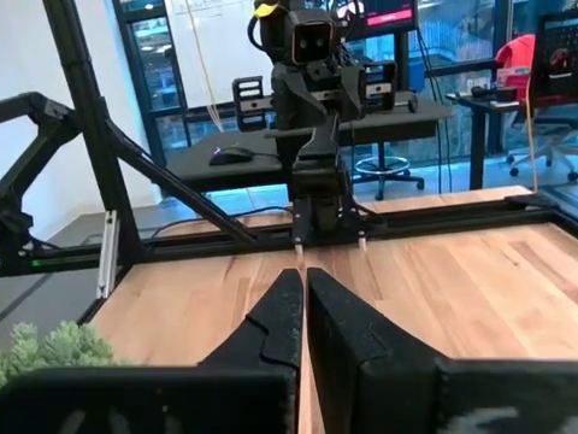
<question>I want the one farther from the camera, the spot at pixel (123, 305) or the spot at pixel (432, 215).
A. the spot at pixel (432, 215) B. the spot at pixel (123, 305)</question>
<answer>A</answer>
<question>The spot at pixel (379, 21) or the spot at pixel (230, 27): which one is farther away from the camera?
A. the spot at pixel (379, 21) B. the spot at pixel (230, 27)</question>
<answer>B</answer>
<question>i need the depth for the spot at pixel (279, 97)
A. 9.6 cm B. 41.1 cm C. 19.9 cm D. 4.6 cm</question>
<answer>B</answer>
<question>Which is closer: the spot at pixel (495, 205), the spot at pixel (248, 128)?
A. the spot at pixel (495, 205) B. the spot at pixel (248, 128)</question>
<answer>B</answer>
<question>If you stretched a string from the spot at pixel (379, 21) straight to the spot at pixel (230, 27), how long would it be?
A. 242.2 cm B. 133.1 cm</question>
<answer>A</answer>
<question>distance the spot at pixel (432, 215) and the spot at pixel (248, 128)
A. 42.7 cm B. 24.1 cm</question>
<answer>A</answer>
